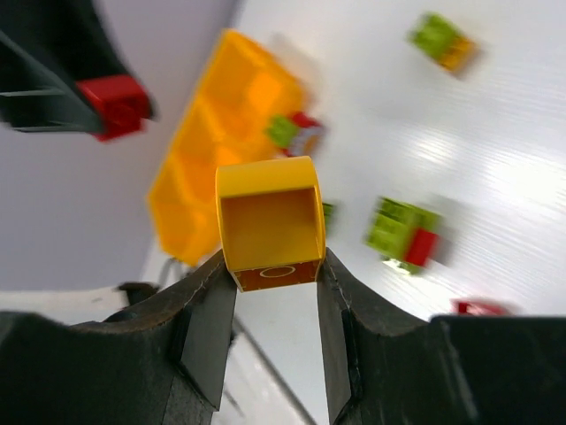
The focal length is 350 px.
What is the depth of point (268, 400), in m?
0.460
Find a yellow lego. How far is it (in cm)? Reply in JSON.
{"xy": [268, 199], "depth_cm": 11.1}
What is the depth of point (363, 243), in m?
0.384
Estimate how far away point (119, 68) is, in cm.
23.1
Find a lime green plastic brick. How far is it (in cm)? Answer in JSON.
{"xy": [437, 34], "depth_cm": 30.8}
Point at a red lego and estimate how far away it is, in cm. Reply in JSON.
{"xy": [117, 96], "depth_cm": 20.4}
